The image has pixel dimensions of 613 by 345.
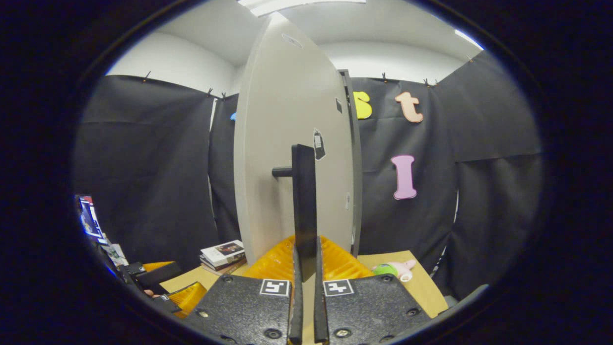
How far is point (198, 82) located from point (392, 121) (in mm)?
1881

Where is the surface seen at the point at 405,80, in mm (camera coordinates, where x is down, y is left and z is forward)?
(-806, -757, 819)

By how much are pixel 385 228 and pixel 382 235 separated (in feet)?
0.18

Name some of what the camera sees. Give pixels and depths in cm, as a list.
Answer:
- small plush toy [393, 269]: 43.1 cm

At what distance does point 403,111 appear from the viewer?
0.82 m

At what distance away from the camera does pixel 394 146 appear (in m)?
0.83

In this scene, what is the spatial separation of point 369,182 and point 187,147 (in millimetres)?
1121

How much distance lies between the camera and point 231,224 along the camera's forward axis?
2.868ft

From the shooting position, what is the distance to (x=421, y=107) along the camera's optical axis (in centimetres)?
77.7

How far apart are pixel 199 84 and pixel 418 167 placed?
6.996ft

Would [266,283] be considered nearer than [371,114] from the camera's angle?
Yes

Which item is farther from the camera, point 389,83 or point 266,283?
point 389,83

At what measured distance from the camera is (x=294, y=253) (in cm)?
10.4

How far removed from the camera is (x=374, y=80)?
880 millimetres

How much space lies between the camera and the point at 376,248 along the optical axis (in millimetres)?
822

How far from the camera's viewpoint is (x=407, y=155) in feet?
2.65

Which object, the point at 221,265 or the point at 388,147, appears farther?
the point at 388,147

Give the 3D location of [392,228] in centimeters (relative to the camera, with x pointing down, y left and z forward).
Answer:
(38.5, -52.7, 80.3)
